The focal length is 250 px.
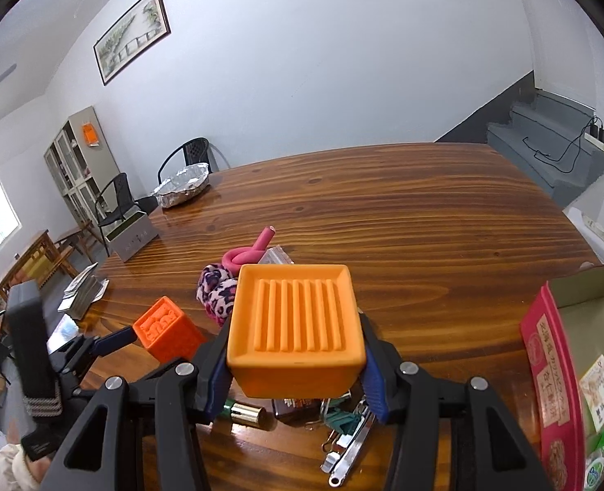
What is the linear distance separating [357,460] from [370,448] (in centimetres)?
1.3

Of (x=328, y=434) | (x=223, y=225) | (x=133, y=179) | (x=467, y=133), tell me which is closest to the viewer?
(x=328, y=434)

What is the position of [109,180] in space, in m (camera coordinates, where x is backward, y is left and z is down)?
(-2.475, 2.478, -0.870)

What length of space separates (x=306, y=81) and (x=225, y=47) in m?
0.711

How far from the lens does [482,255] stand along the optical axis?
0.246 meters

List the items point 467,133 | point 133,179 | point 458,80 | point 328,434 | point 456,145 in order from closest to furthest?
1. point 328,434
2. point 456,145
3. point 458,80
4. point 467,133
5. point 133,179

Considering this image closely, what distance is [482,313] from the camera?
0.626ft

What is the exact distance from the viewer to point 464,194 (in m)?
0.353

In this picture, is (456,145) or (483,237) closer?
(483,237)

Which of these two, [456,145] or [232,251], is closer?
[232,251]

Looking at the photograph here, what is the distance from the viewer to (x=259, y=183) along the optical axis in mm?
569

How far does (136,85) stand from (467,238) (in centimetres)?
282.2

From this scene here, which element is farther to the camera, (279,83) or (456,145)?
(279,83)

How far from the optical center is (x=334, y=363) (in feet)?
0.276

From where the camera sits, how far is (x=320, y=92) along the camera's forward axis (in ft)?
5.017

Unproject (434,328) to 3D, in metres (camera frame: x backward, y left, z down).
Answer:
(-0.198, -0.121, 0.074)

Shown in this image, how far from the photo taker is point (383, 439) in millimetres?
134

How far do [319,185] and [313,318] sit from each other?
0.410 metres

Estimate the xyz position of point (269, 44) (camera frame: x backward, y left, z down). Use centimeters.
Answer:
(-135.7, 21.7, -142.6)

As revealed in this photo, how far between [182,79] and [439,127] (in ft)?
6.774

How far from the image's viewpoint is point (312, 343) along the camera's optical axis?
90 mm

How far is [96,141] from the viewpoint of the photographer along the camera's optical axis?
2.149 m

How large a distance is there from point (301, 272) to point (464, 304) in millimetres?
187
